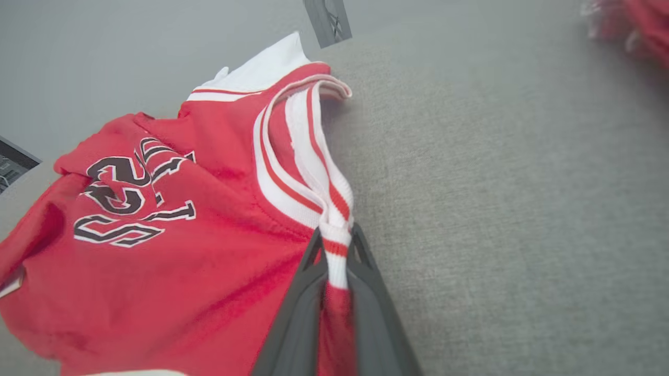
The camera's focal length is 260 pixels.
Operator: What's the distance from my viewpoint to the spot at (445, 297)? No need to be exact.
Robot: 0.10 m
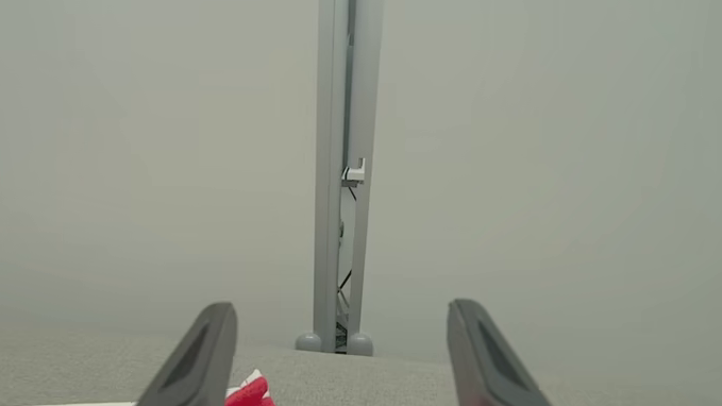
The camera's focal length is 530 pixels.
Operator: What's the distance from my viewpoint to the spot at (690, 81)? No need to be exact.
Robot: 0.64 m
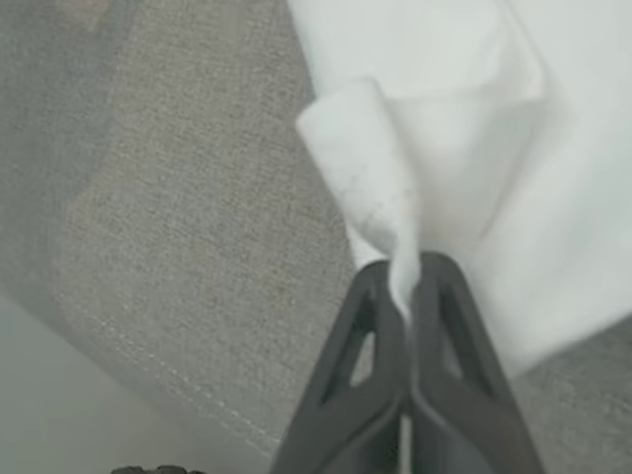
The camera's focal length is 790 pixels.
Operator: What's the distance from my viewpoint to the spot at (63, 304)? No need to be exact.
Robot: 0.25 m
